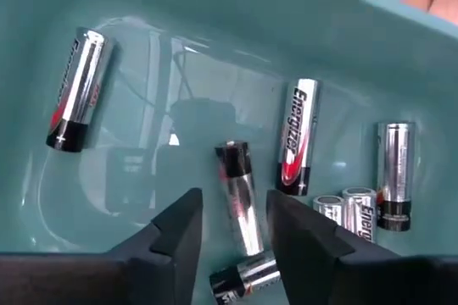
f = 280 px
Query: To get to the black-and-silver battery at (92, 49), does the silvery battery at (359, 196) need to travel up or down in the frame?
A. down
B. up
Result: B. up
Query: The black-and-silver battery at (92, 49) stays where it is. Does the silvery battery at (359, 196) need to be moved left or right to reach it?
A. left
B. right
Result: A. left
